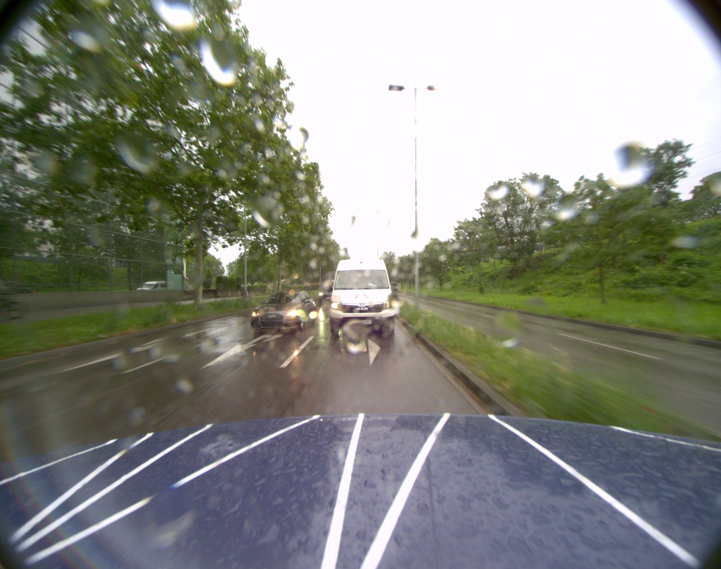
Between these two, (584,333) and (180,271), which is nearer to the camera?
(584,333)

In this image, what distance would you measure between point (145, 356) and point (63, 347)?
2.35m

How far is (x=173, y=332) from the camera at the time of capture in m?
10.1

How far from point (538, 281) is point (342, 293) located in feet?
89.8

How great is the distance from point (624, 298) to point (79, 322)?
28246 millimetres

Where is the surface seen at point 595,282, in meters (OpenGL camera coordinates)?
(18.59, 0.38, -20.17)

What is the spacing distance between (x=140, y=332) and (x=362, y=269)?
26.6ft

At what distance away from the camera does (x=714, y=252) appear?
15.9m

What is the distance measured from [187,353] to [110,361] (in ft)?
5.21

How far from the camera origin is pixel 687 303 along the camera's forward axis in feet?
41.5

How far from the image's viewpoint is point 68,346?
6.80 meters

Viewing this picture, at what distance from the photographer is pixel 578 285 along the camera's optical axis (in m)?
20.7

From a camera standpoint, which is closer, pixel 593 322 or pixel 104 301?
pixel 593 322

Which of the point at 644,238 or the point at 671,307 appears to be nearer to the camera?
the point at 644,238

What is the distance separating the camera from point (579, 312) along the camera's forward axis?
13693 mm

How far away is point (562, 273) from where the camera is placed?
2601 centimetres

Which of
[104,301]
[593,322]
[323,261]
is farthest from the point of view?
[323,261]

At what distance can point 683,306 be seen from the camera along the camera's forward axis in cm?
1234

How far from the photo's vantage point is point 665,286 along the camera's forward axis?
15.1 metres

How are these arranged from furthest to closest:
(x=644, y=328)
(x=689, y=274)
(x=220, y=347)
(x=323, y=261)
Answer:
(x=323, y=261) > (x=689, y=274) > (x=644, y=328) > (x=220, y=347)

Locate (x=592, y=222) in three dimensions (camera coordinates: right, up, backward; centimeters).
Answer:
(1257, 352, -1383)

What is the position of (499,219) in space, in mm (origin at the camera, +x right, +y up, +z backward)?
(16947, 8362, -31223)

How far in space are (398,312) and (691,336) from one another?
940cm
